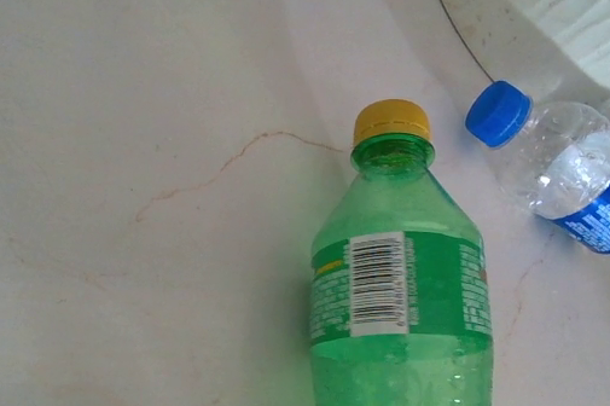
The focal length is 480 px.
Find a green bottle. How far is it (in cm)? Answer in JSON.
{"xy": [400, 380], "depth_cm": 12.7}
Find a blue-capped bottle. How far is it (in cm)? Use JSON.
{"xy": [587, 180], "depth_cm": 23.8}
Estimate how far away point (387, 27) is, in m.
0.25
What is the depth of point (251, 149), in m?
0.19
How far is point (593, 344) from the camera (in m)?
0.28
